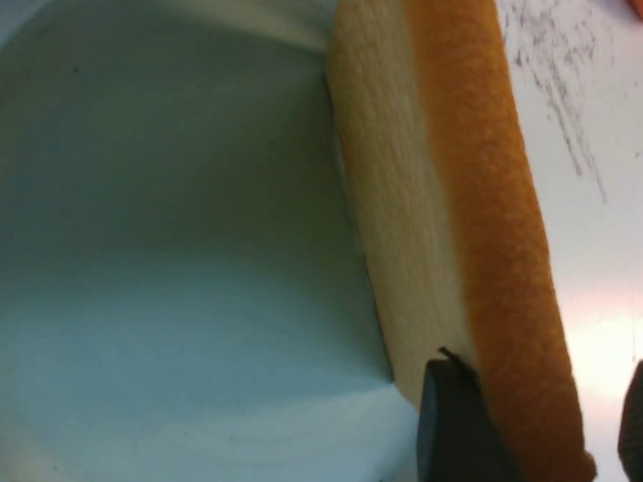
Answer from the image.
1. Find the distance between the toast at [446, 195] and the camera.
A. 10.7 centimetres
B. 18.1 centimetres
A.
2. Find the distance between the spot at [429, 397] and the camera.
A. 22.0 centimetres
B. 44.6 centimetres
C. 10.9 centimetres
C.
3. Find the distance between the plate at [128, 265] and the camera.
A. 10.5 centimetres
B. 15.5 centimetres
B.
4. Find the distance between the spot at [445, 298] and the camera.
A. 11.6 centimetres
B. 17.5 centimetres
A.
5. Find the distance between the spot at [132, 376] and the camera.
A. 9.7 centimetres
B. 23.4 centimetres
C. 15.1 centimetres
C.
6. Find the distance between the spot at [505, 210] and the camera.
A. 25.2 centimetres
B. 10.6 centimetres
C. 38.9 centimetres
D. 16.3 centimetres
B.
